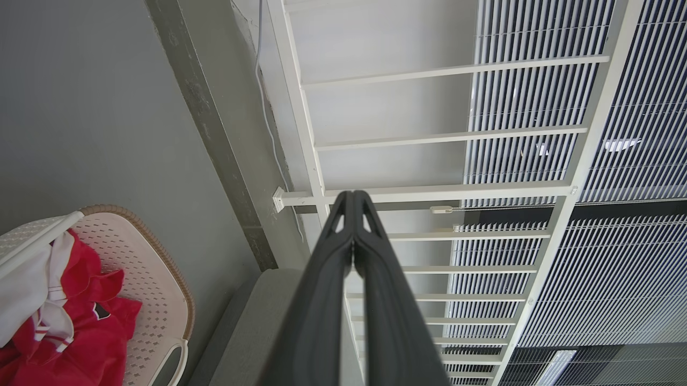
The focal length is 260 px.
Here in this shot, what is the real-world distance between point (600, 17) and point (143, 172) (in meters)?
1.107

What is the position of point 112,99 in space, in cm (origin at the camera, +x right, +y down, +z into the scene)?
(-41.8, -15.5, 46.0)

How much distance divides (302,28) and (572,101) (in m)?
0.837

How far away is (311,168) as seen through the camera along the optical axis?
33.58 inches

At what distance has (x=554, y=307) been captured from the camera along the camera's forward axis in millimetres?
1192

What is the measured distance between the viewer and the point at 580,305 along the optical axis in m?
1.165

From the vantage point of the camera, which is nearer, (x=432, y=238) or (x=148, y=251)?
(x=148, y=251)

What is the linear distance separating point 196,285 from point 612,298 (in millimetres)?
1696

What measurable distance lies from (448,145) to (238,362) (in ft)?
3.147

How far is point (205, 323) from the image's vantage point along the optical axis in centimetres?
66.2

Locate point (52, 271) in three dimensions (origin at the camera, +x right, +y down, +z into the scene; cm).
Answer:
(-37.0, 11.2, 31.2)

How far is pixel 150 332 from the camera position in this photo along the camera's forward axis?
426mm

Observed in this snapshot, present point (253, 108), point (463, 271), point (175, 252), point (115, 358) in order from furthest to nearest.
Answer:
point (463, 271), point (253, 108), point (175, 252), point (115, 358)

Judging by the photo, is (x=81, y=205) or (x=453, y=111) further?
(x=453, y=111)

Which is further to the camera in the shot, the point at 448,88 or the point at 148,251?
the point at 448,88

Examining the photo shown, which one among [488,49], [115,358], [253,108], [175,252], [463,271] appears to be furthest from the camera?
[463,271]

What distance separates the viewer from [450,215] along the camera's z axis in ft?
3.344

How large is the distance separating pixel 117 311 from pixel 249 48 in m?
0.764

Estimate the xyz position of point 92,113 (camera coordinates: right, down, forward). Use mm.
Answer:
(-423, -120, 425)

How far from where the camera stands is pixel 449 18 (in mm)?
795

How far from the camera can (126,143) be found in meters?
0.484

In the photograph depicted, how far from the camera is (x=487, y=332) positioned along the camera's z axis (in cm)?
129.0

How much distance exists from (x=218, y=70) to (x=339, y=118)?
18.57 inches
